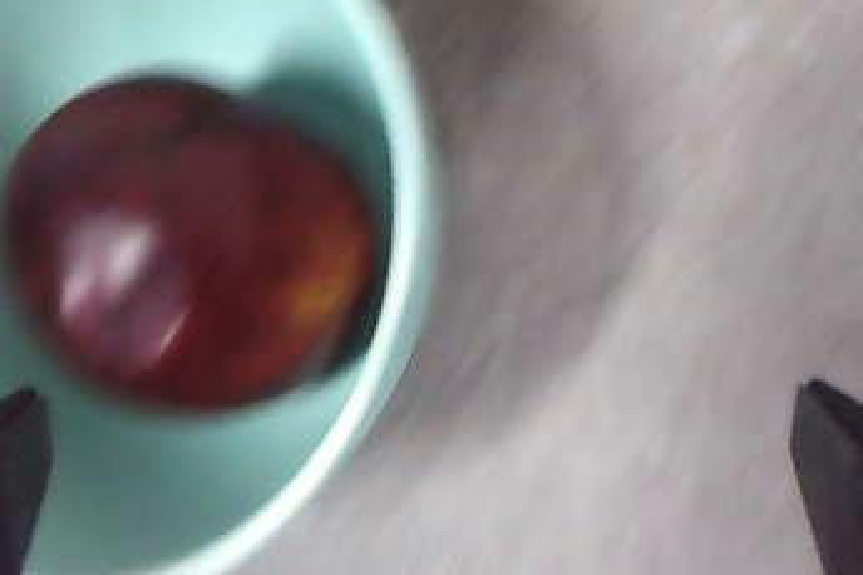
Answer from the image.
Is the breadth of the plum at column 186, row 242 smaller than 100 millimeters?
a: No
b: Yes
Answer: b
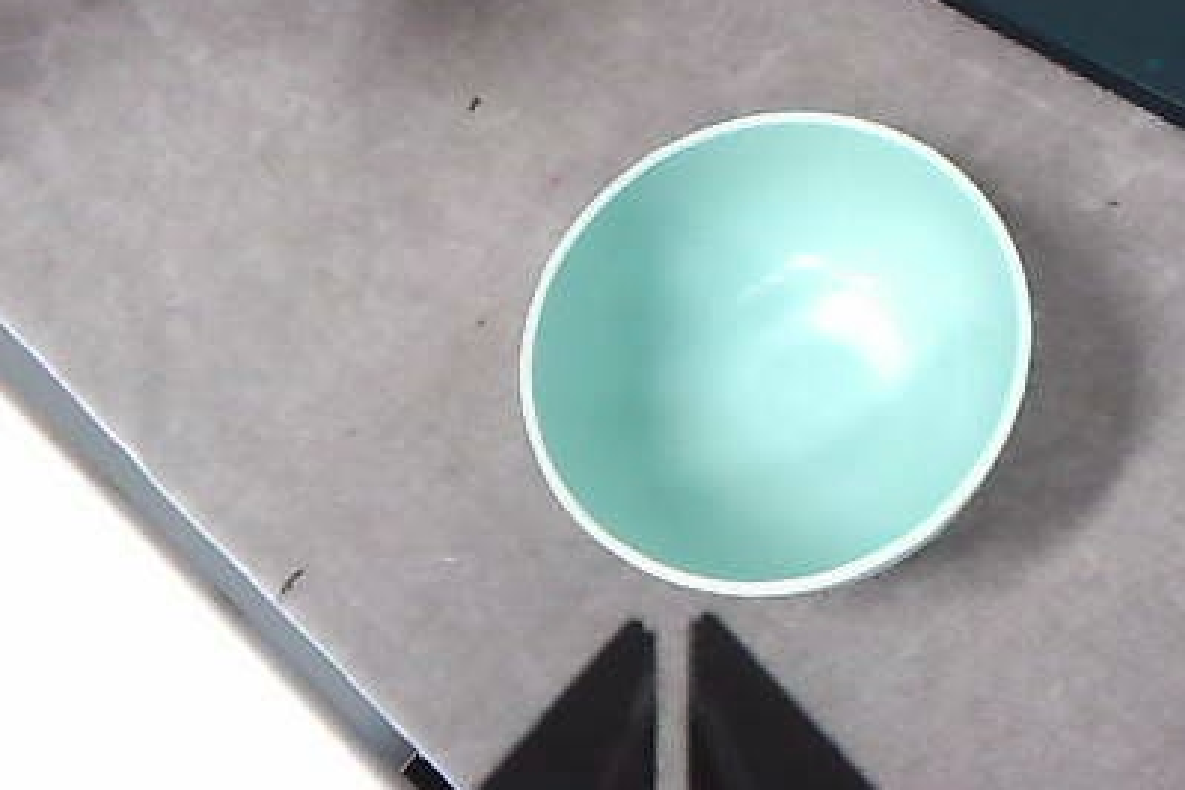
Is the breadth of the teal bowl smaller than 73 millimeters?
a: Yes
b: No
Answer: b
